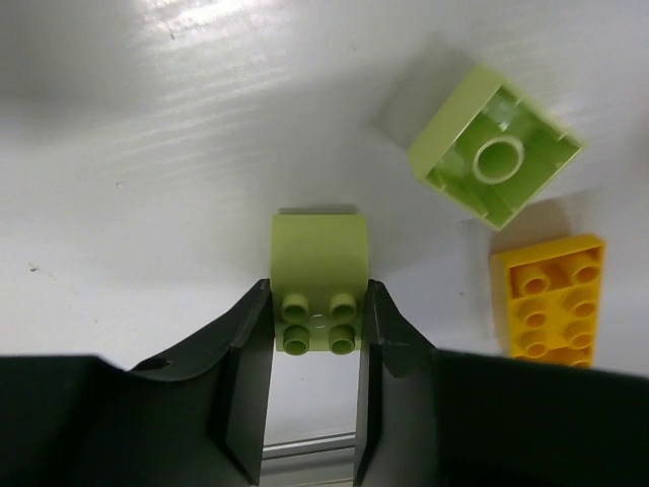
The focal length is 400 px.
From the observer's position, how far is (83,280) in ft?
0.505

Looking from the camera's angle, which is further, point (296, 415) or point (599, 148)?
point (296, 415)

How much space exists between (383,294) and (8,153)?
12.7cm

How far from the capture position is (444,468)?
29 millimetres

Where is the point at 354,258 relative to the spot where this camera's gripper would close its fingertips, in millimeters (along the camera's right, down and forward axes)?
(16, -13, -20)

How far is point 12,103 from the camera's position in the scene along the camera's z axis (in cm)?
11.6

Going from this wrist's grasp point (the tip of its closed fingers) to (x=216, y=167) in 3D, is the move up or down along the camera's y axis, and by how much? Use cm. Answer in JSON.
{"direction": "up", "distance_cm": 4.2}

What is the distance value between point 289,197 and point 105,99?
0.201ft

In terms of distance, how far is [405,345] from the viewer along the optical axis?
0.292ft

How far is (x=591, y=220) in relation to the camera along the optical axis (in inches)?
5.52

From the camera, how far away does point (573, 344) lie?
146 millimetres

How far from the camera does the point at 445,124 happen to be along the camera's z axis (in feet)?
0.356

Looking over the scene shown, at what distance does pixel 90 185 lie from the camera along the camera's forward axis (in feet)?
0.430

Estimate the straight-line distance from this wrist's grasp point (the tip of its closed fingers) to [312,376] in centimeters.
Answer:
5.8

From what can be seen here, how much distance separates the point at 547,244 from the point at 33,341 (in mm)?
212

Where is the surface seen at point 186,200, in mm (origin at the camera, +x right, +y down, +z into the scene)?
(-47, -16, 134)

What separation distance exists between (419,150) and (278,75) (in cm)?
4.6

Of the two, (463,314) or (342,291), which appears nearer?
(342,291)

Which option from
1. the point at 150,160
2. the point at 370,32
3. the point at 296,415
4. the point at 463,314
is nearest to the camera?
the point at 370,32

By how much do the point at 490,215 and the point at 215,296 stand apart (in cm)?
10.6

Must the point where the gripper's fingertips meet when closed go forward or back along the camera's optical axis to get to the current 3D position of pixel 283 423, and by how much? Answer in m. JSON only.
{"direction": "forward", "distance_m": 0.061}

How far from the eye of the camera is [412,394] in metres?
0.032

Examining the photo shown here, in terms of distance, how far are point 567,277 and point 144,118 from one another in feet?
0.472

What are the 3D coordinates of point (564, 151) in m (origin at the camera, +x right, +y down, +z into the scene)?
(0.062, -0.025, 0.103)

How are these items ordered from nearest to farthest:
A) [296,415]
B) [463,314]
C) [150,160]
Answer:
[150,160], [463,314], [296,415]

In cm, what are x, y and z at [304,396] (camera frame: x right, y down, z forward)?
(-1.0, 7.3, 19.6)
